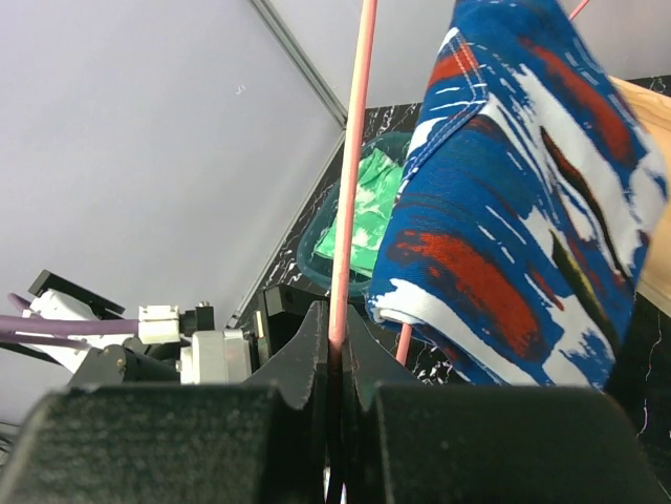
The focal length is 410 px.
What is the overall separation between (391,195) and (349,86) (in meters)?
0.424

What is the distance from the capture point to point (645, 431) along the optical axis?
467 millimetres

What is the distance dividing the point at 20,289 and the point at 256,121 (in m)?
0.610

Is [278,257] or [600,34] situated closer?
[600,34]

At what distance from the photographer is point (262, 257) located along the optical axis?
1.039 m

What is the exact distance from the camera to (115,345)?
24.6 cm

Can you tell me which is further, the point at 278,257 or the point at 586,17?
the point at 278,257

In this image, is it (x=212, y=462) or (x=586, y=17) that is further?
(x=586, y=17)

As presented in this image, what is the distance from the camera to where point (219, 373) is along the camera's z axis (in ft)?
0.628

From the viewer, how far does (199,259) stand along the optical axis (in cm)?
97.3

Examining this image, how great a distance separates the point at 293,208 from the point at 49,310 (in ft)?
2.315

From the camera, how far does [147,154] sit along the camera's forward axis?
85.0 centimetres

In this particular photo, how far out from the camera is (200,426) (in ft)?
0.104

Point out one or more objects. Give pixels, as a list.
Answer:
- pink hanger (355, 158)

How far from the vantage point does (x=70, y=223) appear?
2.539 feet

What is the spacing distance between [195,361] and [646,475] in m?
0.186

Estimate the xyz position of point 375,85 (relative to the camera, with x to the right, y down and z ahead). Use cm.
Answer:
(9.3, -43.8, 105.1)

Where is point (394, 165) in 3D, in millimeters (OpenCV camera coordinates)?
(120, -198, 894)
